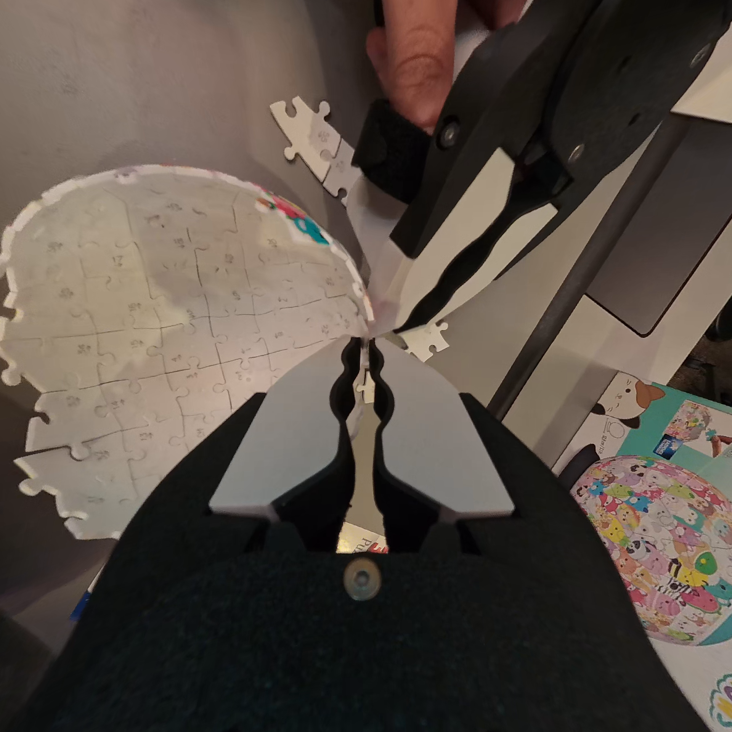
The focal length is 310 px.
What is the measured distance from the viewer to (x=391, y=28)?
0.095 m

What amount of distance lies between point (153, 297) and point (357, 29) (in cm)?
16.9

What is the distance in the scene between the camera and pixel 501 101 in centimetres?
7.8

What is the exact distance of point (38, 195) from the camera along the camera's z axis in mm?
146

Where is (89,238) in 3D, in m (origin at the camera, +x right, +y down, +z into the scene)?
(-0.094, -0.044, 0.105)

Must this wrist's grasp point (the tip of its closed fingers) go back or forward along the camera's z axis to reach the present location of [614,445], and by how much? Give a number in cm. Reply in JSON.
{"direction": "forward", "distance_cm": 11.9}

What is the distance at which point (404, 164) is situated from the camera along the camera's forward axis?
4.09 inches

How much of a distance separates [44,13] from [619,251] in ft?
1.168

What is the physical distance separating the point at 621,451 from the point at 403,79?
11.95 inches

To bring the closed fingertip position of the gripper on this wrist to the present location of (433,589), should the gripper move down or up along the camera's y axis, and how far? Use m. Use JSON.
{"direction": "down", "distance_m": 0.045}

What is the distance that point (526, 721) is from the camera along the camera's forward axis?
0.037 metres

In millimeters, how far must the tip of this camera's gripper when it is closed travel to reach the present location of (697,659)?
275

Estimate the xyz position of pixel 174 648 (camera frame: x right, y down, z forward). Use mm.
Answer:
(-26, 38, 42)

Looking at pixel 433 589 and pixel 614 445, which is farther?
pixel 614 445

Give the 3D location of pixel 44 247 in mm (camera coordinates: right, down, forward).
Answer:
(-102, -38, 97)

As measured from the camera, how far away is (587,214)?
224 millimetres

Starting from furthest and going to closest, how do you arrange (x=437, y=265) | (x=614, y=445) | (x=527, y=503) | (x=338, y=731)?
1. (x=614, y=445)
2. (x=437, y=265)
3. (x=527, y=503)
4. (x=338, y=731)

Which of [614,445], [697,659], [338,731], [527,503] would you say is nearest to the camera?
[338,731]

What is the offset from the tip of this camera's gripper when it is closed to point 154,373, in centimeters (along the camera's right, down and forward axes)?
(-10.2, 1.4, 0.6)

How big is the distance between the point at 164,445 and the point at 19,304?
0.077 m

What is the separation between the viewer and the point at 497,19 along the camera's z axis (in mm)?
116

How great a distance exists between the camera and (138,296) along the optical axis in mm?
135

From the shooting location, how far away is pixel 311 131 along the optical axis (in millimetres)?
164

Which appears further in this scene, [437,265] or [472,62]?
[437,265]

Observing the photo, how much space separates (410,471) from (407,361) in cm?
4.6

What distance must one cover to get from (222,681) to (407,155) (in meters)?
0.131
